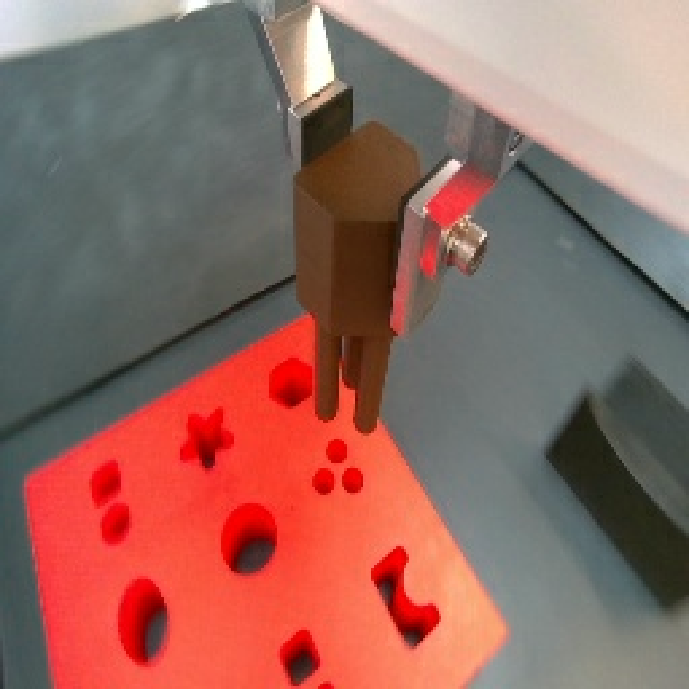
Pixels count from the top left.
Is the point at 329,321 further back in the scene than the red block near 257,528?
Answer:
no
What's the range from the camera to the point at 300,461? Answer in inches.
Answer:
The depth is 11.7 in.
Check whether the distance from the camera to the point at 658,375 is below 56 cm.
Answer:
yes
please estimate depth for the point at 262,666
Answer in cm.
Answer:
Close to 23.6 cm.
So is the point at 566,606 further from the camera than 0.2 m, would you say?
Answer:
yes
